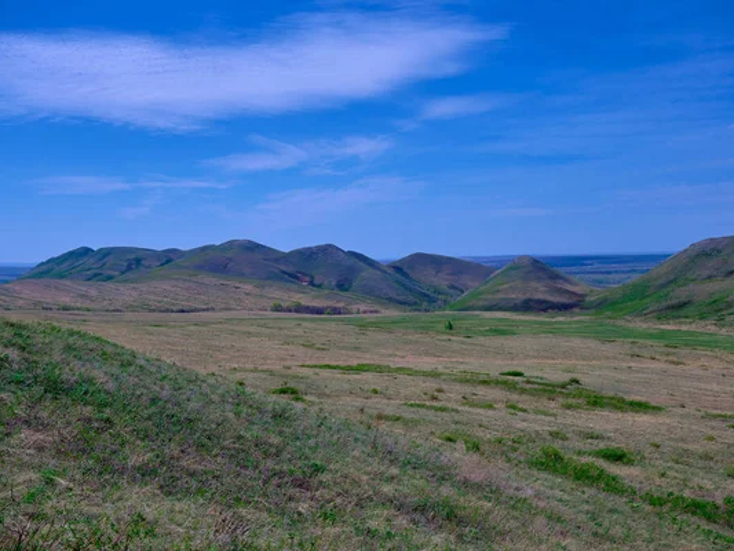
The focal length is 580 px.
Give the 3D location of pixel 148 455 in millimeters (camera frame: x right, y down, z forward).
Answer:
(-4270, 3514, 11399)

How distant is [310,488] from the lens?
12280mm

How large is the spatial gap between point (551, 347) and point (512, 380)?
1478 inches

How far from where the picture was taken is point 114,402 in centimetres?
1388

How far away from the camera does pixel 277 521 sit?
996 cm

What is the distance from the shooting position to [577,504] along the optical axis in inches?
646

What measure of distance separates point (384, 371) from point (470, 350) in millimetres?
29115

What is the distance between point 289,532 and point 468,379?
35.5 meters

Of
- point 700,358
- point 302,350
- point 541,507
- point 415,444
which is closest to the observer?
point 541,507

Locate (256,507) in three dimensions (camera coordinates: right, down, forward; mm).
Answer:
(-2002, 4229, 10603)

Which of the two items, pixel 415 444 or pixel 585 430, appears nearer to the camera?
pixel 415 444

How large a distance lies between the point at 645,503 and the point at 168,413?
14.7 m

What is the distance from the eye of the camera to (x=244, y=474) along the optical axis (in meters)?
12.0

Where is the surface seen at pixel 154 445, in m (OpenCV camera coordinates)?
(-4.40, 3.53, 12.11)

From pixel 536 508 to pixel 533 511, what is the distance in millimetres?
321

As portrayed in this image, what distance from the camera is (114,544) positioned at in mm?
7522

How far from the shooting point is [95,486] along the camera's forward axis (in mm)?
9612

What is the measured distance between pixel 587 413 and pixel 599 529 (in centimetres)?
2118

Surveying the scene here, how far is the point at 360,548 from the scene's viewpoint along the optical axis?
9.44m

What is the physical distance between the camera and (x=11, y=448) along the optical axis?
33.4ft

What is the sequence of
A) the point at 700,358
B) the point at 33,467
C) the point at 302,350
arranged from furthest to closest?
the point at 700,358 → the point at 302,350 → the point at 33,467

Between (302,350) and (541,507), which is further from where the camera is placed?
(302,350)

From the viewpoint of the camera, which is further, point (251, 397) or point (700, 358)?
point (700, 358)
